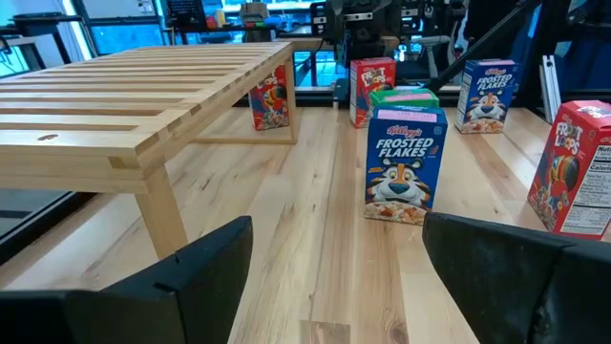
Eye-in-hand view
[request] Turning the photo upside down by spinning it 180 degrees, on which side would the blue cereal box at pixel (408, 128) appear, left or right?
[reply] Left
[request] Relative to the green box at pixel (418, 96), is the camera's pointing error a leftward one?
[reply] Yes
